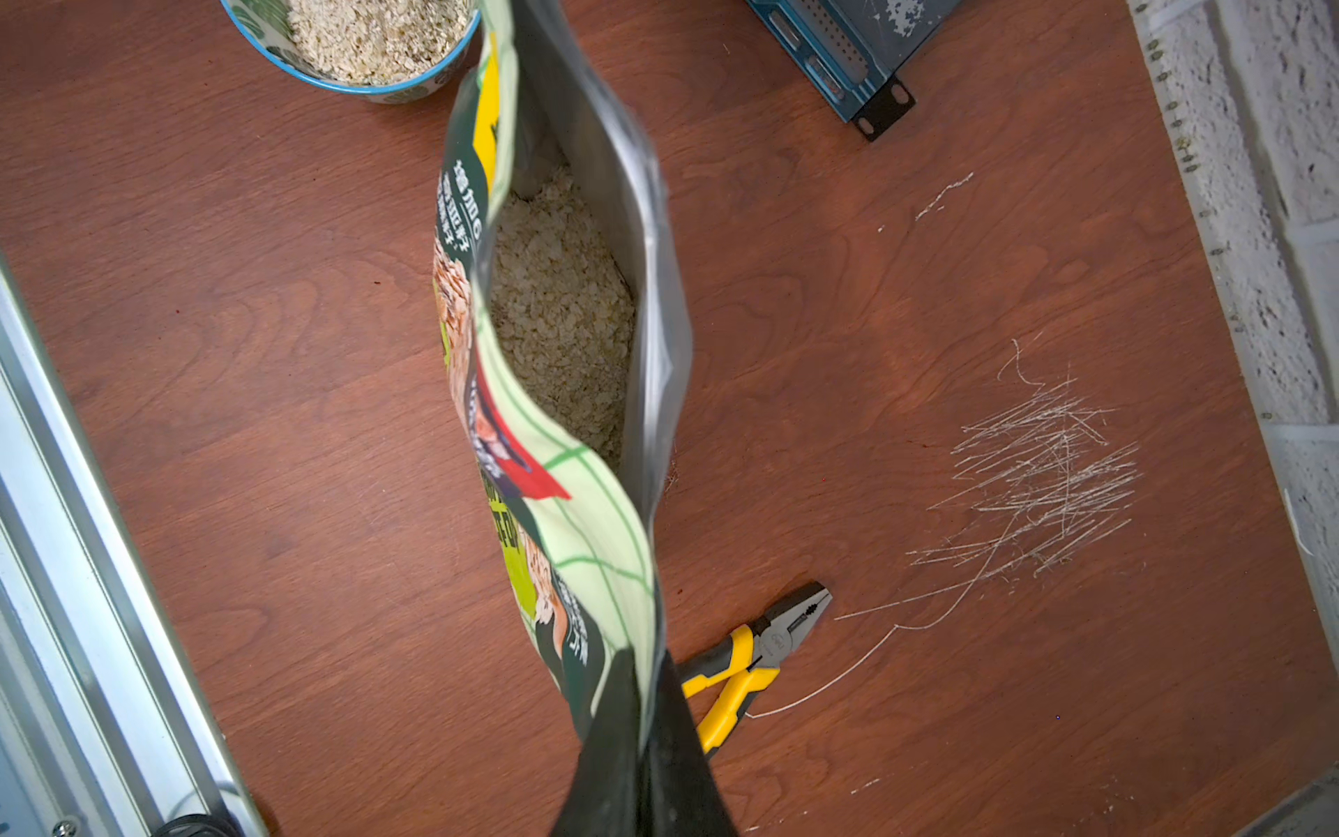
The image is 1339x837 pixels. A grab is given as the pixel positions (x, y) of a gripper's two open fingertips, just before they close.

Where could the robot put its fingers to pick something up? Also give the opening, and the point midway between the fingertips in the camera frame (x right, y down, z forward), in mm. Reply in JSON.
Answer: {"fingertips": [[731, 603], [794, 659]], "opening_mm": 56, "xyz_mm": [73, 131, 299]}

